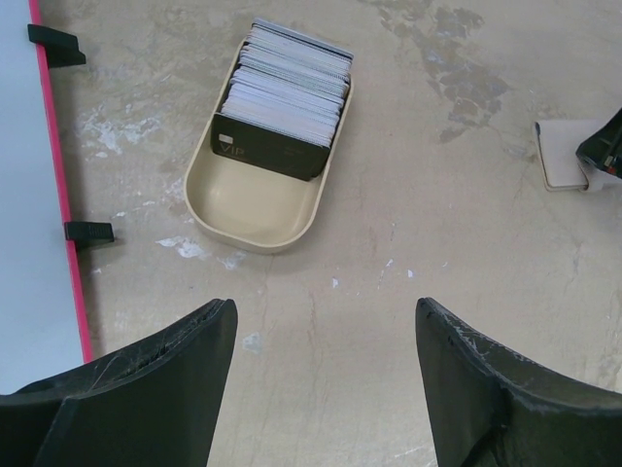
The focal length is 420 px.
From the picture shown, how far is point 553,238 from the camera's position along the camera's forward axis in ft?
1.348

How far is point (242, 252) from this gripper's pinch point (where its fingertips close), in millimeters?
216

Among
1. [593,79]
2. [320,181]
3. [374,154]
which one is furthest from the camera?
[593,79]

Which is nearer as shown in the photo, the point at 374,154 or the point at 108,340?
the point at 108,340

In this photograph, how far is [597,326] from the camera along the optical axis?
397 millimetres

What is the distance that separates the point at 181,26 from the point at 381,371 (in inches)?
14.02

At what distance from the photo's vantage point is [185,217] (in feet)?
1.160

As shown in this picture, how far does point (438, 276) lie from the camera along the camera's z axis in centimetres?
38.0

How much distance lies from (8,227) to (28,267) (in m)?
0.028

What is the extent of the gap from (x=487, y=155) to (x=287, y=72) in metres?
0.223

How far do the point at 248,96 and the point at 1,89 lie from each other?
164 millimetres

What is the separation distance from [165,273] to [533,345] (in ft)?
1.109

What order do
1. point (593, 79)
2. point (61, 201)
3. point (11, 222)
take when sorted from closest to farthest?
point (11, 222)
point (61, 201)
point (593, 79)

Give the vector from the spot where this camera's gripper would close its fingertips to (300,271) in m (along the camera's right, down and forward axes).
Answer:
(-0.013, 0.006, 0.211)

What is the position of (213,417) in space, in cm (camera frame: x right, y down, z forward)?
(-2.8, 5.4, 12.4)

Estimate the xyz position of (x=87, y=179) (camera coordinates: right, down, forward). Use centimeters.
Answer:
(-17.7, -4.3, 34.7)

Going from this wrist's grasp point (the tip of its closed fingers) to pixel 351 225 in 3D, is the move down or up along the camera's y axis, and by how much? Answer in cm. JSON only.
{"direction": "up", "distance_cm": 3.4}

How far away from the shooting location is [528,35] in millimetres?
466

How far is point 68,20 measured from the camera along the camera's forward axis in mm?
374

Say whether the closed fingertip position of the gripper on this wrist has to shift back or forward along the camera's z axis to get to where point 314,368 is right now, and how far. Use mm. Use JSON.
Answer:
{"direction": "forward", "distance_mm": 196}

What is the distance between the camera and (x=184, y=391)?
101mm

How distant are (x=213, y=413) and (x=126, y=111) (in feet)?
1.023

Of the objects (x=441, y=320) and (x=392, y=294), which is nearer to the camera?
(x=441, y=320)

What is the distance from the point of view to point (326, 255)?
36.6 cm

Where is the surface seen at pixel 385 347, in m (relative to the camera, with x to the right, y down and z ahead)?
(0.065, 0.099, 0.357)

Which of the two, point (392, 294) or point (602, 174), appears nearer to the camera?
point (392, 294)

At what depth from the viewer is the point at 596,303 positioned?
40.3 centimetres
